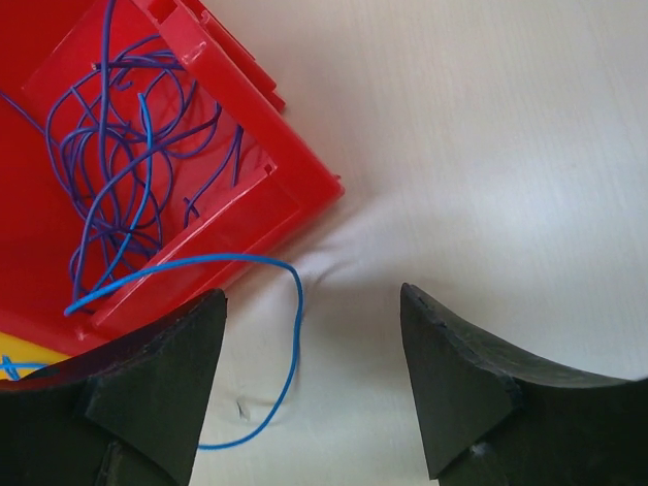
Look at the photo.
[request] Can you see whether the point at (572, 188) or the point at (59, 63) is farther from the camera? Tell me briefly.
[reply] The point at (59, 63) is more distant.
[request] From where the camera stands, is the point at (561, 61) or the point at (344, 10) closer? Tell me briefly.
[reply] The point at (561, 61).
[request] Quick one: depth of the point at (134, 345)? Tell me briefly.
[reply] 0.092m.
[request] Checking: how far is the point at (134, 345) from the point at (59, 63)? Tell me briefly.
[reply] About 0.197m, straight-line.
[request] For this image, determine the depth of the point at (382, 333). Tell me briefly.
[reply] About 0.170m from the camera.
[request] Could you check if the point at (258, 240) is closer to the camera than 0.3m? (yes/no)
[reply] Yes
